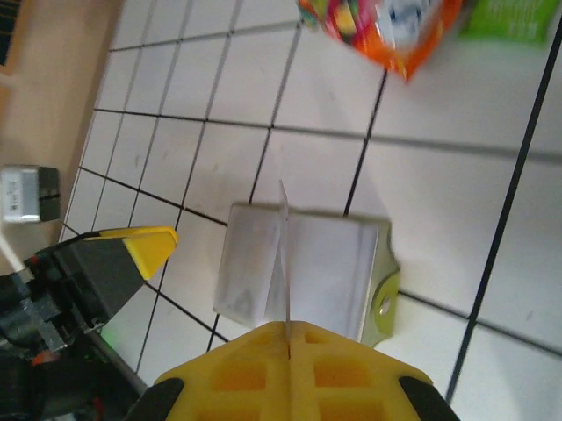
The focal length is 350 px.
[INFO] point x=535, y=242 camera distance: 18.7 centimetres
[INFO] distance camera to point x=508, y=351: 18.7 centimetres
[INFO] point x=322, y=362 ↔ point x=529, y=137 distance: 19.8 centimetres
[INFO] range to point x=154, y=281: 39.7 centimetres
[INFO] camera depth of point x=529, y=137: 19.6 centimetres
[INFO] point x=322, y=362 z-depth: 7.0 centimetres
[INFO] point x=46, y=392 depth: 37.1 centimetres
